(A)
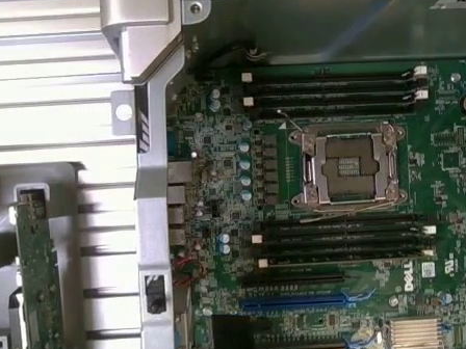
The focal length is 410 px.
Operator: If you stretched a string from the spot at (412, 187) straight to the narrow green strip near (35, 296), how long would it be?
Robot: 12.9 inches
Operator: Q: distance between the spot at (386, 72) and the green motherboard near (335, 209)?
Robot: 5.0 inches
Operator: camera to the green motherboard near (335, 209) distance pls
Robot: 14.3 inches
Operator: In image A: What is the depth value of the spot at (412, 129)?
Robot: 14.8 inches
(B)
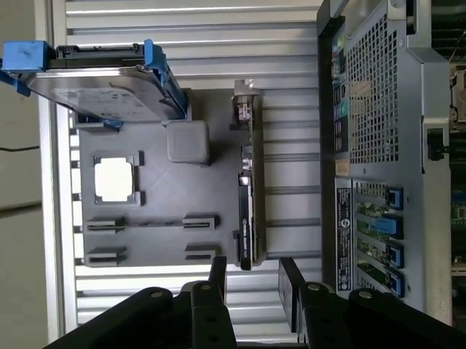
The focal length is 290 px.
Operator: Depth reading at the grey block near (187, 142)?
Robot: 7.9 inches
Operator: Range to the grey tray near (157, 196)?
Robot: 13.3 inches
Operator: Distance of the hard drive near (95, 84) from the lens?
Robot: 8.1 inches
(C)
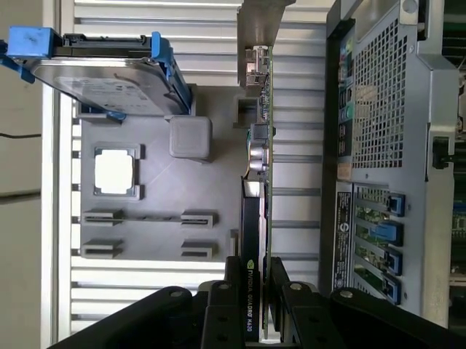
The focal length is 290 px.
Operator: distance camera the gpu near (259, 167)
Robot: 6.1 inches
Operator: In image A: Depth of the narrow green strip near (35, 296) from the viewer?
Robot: 11.7 inches
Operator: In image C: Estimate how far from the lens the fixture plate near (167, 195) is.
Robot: 13.3 inches
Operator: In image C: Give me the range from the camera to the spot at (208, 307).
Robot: 3.7 inches
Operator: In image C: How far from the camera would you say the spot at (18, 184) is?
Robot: 46.8 inches
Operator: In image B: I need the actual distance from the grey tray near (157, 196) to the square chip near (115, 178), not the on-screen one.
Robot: 2.0 inches
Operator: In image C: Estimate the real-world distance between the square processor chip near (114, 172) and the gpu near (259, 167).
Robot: 8.7 inches
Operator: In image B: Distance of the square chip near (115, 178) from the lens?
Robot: 12.7 inches
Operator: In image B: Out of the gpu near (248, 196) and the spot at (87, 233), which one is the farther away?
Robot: The spot at (87, 233)
